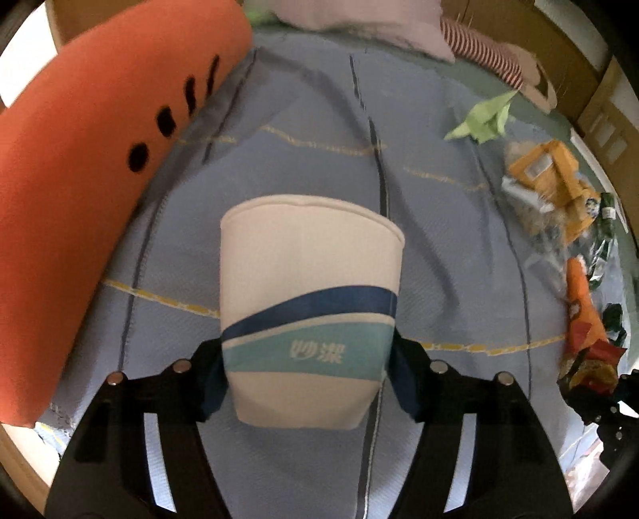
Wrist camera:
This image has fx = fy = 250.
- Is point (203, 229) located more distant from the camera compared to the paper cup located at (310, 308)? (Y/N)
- Y
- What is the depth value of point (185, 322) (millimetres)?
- 132 mm
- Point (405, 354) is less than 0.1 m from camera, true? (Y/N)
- Y
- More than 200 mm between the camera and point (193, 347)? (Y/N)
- N
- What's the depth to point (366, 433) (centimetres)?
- 11.4 cm
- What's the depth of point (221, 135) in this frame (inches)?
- 7.9 in
